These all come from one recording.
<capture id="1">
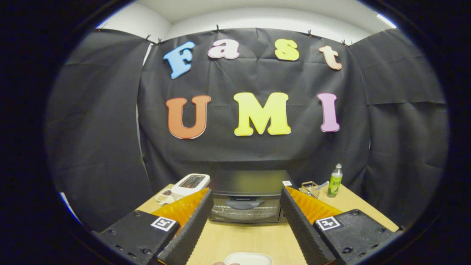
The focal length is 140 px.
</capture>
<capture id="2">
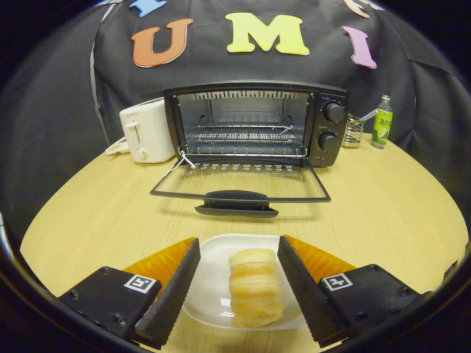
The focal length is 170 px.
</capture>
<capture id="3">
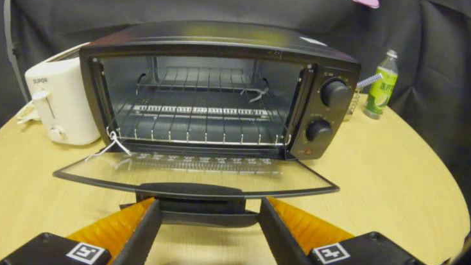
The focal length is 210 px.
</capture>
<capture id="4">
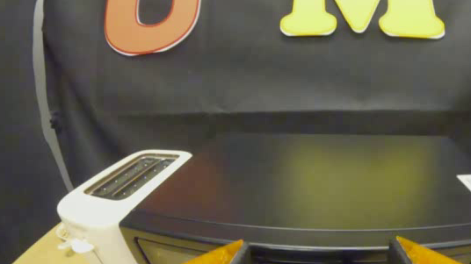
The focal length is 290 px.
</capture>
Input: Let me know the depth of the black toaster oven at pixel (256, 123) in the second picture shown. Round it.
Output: Around 47cm.
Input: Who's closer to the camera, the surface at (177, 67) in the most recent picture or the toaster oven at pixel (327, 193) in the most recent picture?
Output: The toaster oven at pixel (327, 193) in the most recent picture is nearer the lens.
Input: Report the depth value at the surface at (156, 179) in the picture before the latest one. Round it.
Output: Around 26cm.
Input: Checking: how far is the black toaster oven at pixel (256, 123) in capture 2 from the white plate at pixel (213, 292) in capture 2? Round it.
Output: Just about 46cm.
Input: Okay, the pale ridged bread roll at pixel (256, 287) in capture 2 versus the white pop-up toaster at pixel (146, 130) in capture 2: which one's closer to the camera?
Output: The pale ridged bread roll is closest.
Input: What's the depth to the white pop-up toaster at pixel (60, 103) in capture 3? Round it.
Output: About 22cm.
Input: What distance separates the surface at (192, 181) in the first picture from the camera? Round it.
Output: That's 54cm.
